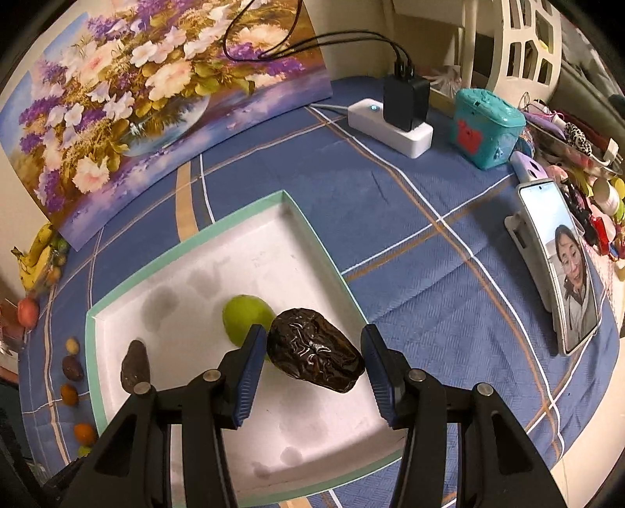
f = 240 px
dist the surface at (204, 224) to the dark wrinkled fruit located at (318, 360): 8in
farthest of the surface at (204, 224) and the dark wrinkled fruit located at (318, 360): the surface at (204, 224)
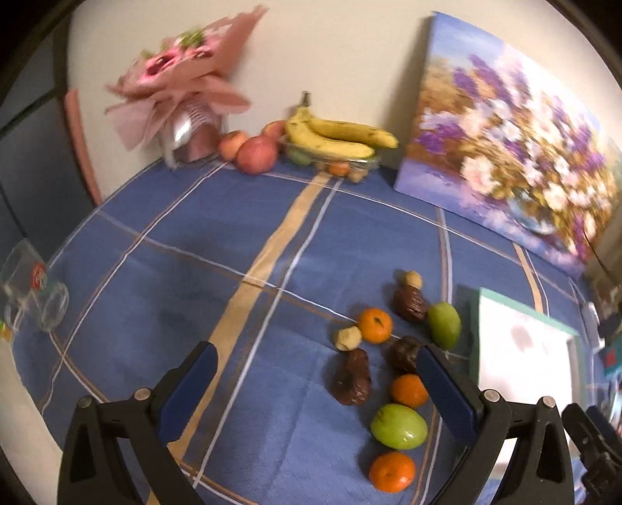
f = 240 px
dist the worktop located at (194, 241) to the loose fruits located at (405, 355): 11in
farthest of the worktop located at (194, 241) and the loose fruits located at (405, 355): the worktop
